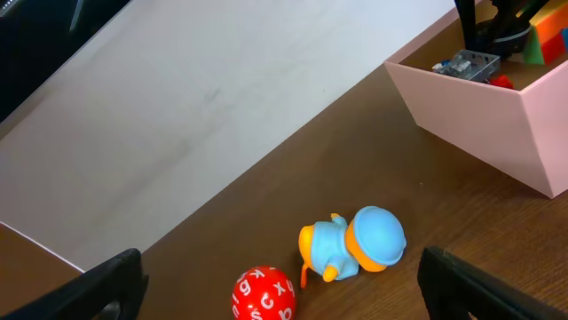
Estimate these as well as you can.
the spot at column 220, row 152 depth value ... 63 centimeters
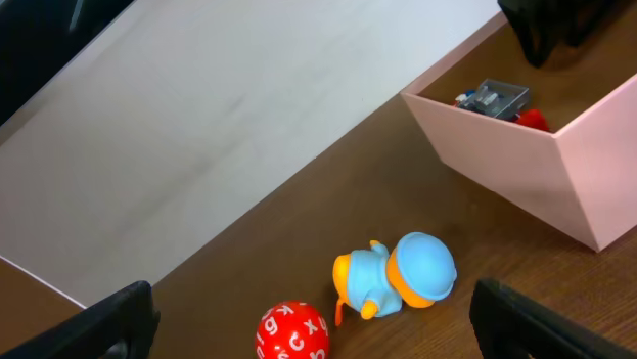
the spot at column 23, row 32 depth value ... 50 centimeters
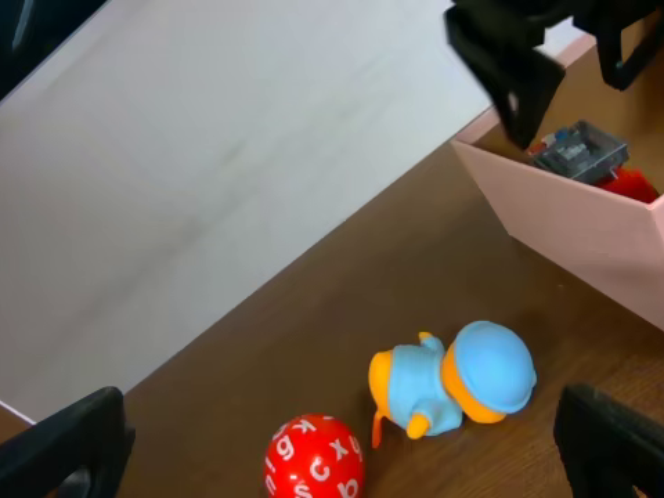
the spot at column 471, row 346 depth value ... 26 centimeters
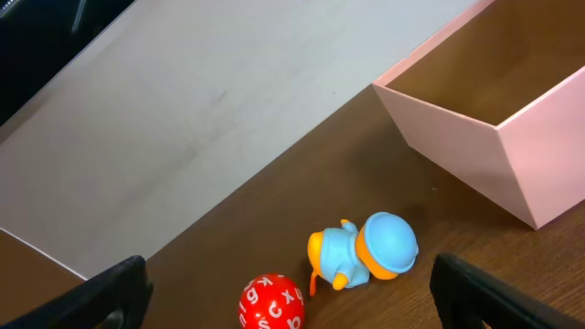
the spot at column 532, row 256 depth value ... 21 centimeters
